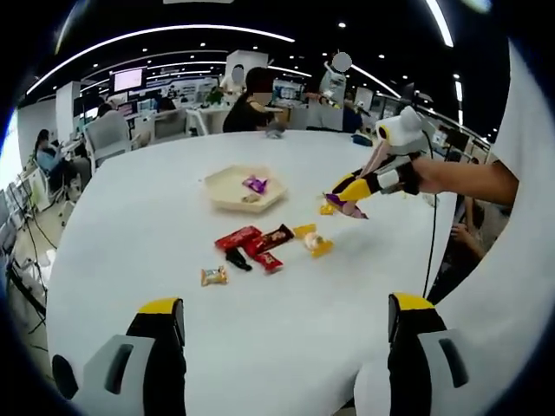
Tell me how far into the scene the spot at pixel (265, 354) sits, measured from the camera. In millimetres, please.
roughly 176 mm
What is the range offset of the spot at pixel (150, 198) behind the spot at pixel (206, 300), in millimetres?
roughly 175 mm
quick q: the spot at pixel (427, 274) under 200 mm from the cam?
nope
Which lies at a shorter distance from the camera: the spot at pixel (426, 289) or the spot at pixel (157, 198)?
the spot at pixel (426, 289)
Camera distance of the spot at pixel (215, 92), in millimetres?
roughly 2486 mm
